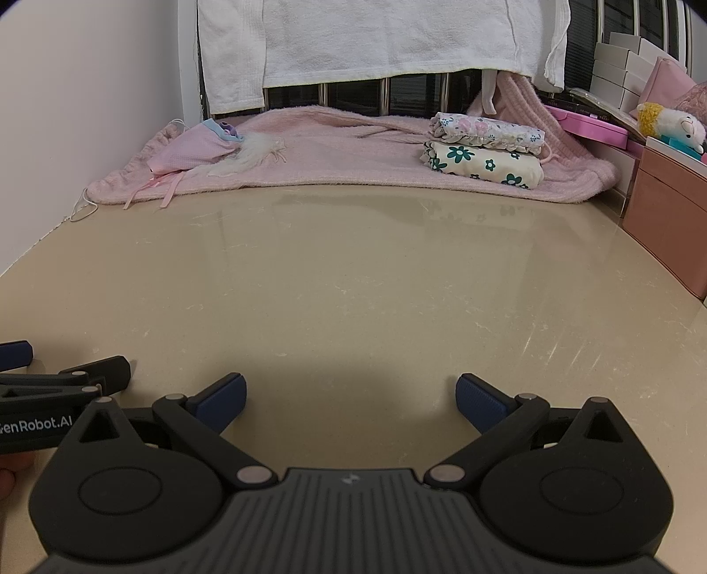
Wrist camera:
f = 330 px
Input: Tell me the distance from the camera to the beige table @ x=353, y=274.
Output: 24.0 cm
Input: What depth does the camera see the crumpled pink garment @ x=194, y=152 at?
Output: 44.0 cm
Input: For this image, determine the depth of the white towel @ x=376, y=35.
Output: 47.9 cm
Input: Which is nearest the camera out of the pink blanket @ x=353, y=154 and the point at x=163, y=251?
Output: The point at x=163, y=251
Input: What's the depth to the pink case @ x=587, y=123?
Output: 38.8 cm
